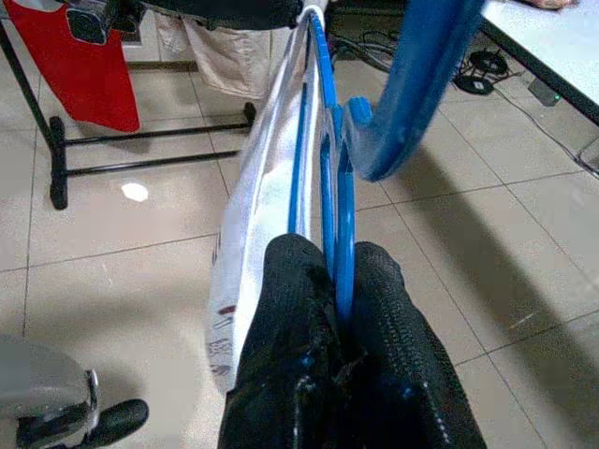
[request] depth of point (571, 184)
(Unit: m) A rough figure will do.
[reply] 1.32 metres
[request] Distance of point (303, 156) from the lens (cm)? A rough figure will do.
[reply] 15 centimetres
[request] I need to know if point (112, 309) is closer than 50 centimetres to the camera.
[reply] Nope
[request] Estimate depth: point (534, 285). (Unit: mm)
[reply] 1049 millimetres
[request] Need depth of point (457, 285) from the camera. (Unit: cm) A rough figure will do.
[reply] 102 centimetres
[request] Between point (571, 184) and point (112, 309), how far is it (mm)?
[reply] 1500 millimetres
